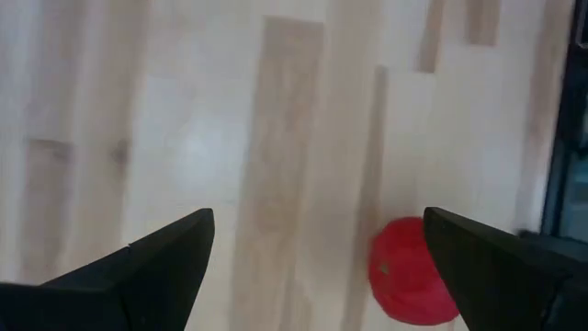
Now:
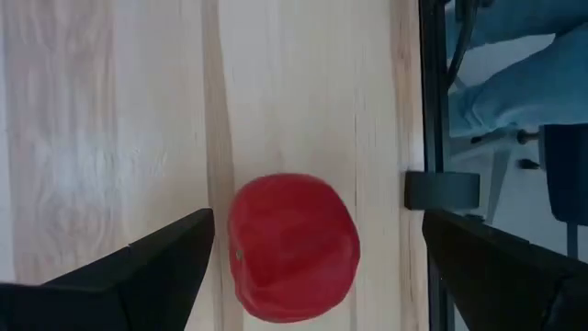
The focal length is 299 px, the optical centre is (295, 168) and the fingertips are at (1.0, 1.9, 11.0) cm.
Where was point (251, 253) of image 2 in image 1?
[395, 269]
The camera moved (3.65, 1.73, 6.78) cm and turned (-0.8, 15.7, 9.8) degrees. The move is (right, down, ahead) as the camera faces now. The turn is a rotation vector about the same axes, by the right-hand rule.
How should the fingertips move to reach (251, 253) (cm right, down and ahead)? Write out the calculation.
Same point in image 1: (395, 269)
Lens distortion: small
With the camera's turn undone = (395, 269) rotated by (0.8, -15.7, -9.8) degrees = (324, 248)
Shift in x = 324 − 251 = 73 px
Pixels from centre = 324 − 295 = 29 px
Depth = (focal length × move right − pixels from centre × move ahead) / shift = (299 × 3.65 − 29 × 6.78) / 73 = (1091.35 − 196.62) / 73 = 894.73 / 73 = 12.3 cm
Right of the camera = (x − centre x) × depth / focal length = (251 − 295) × 12.3 / 299 = -1.8 cm
Down from the camera = (y − centre y) × depth / focal length = (253 − 168) × 12.3 / 299 = 3.5 cm
From the fingertips = (right, down, depth) − fingertips = (-1.8, 3.5, 12.3) − (1.0, 1.9, 11.0) = (-2.8, 1.6, 1.3) cm
Is that point where the fingertips would close? no
